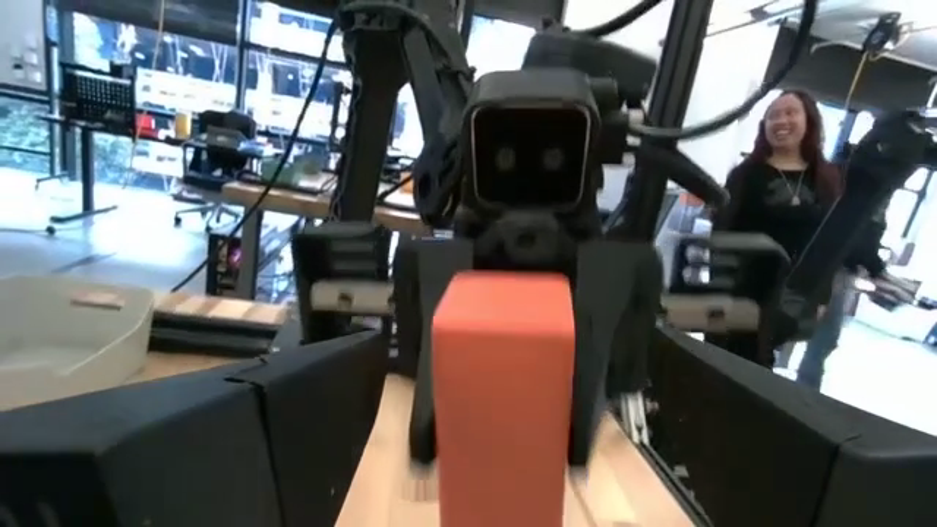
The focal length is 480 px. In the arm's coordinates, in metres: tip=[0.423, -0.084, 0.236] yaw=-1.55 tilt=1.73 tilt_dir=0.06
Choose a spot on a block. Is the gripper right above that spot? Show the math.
Block: at (501, 384)
Going straight down, the gripper lands at: (517, 350)
Error right in the picture ≈ -0.003 m
Error up in the picture ≈ -0.007 m
Picture right, in the arm's axes = (cos(yaw), sin(yaw)) = (cos(-1.55), sin(-1.55)) = (0.021, -1.000)
Picture up, in the arm's axes = (-sin(yaw), cos(yaw)) = (1.000, 0.021)
Move = error right × picture right + error up × picture up = -0.003 × (0.021, -1.000) + (-0.007) × (1.000, 0.021) = (-0.007, 0.003) m
New position = tip + move = (0.423, -0.084) + (-0.007, 0.003) = (0.416, -0.081) m
Distance to move = √((-0.007)² + 0.003²) = 0.008 m
Lined up (within 0.02 m)? 0.008 < 0.02, so yes
